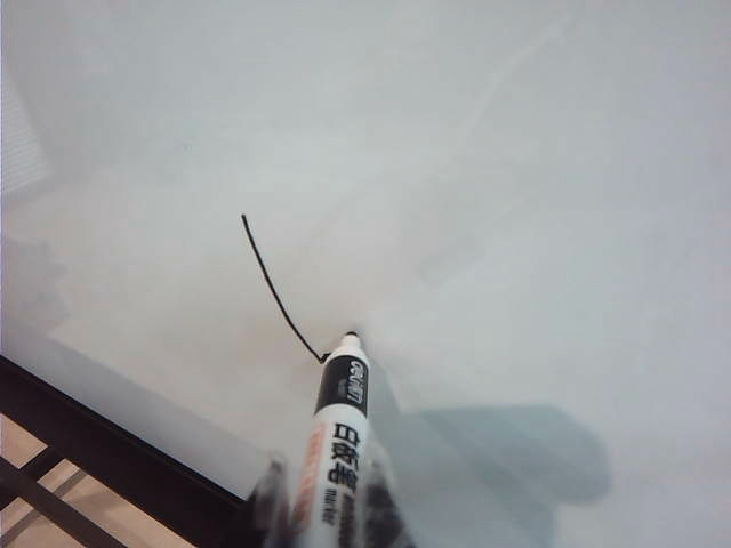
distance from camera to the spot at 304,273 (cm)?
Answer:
19.3
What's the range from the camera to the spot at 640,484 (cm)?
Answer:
15.4
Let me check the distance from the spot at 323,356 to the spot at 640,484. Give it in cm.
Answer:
11.6
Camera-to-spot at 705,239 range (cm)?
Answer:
11.1
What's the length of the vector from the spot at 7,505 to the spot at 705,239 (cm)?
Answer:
126.1
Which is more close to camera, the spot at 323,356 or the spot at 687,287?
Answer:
spot at 687,287
